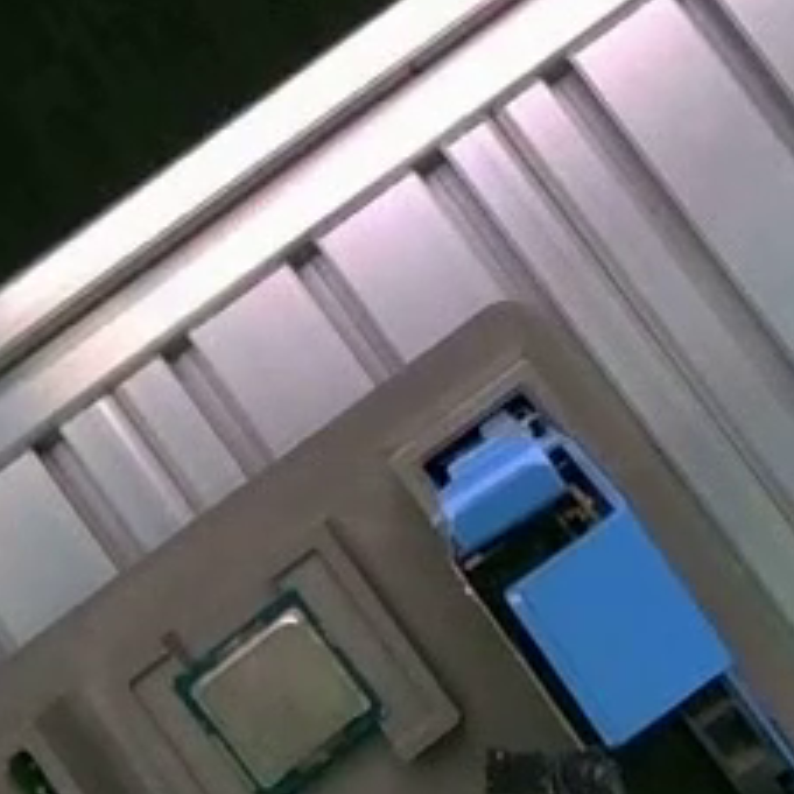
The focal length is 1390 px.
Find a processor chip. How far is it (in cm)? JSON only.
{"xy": [274, 694], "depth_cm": 32.2}
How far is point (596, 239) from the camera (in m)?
0.350
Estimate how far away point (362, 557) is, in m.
0.336
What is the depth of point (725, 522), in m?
0.345
